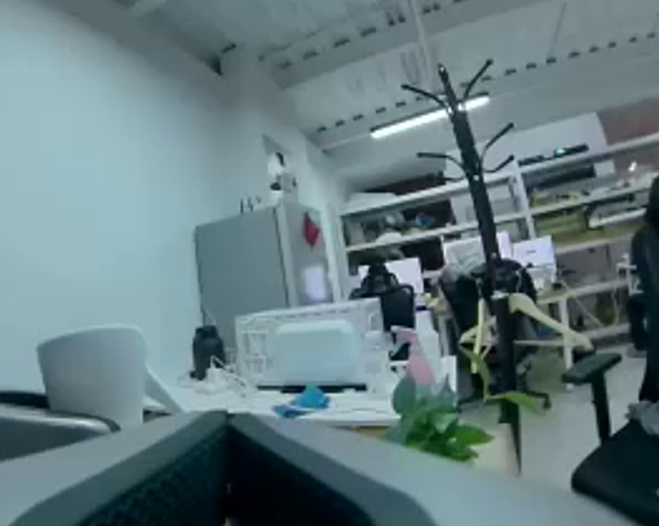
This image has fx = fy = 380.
**Tell me: the surface at <547, 46> or the surface at <354, 397>, which is nearer the camera?**
the surface at <354, 397>

**Give me the direct distance from the bottle at pixel <206, 346> to the surface at <332, 344>. Give it in feet.**
approximately 1.8ft

**Camera distance of the surface at <161, 306>? Give it in feet.**
approximately 5.0ft

**Out of the surface at <332, 344> and the bottle at pixel <206, 346>, which one is the farther away?**
the bottle at pixel <206, 346>

**Could you check if the surface at <534, 139> is closer to the camera than 6.6ft?**
no

**Is the surface at <146, 261> out past 2ft from the camera?**
yes

**Give the depth of the surface at <66, 78> relative to the camera. Give it in feet.**
approximately 3.8ft

